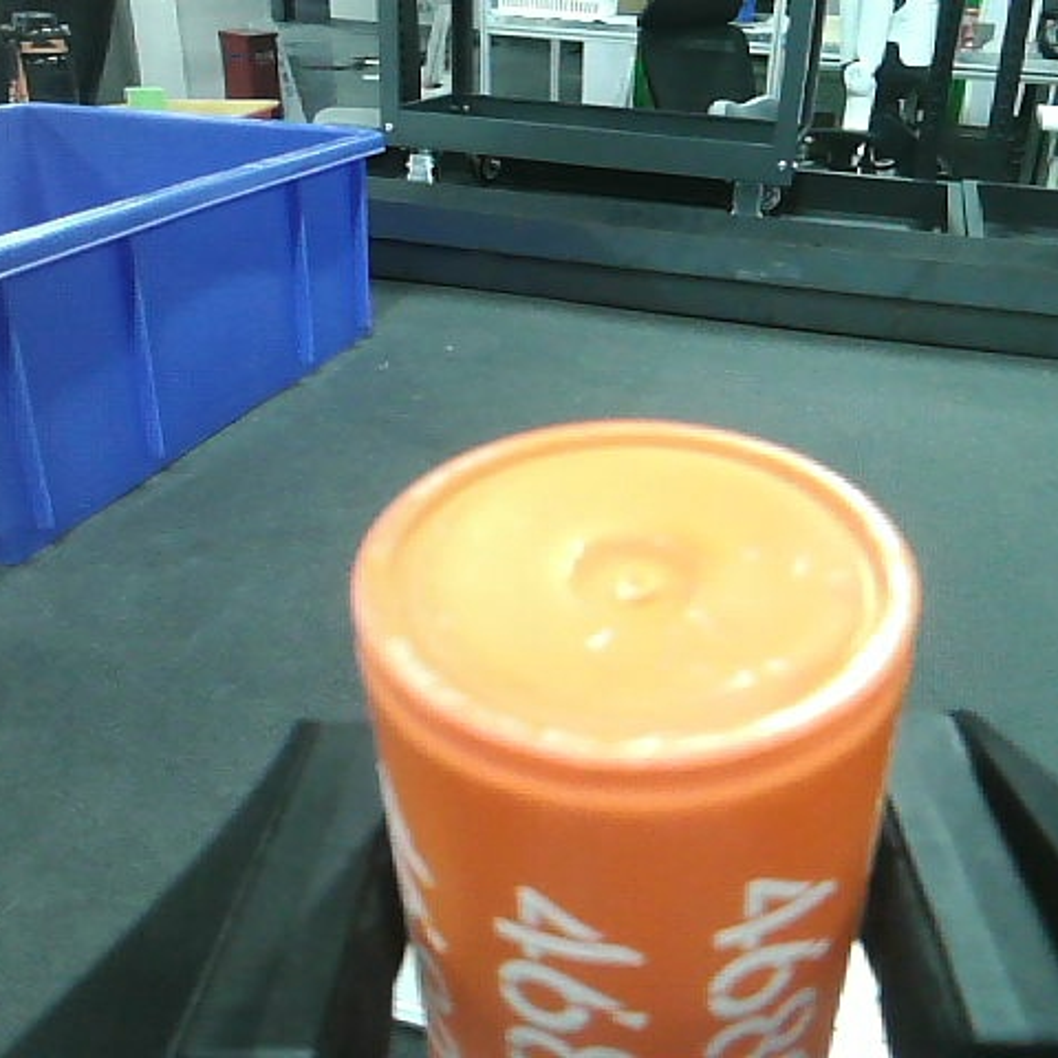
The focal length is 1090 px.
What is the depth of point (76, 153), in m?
0.950
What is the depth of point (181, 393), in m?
0.701
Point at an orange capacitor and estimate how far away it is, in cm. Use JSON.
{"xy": [629, 706], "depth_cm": 7.3}
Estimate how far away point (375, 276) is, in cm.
111.8
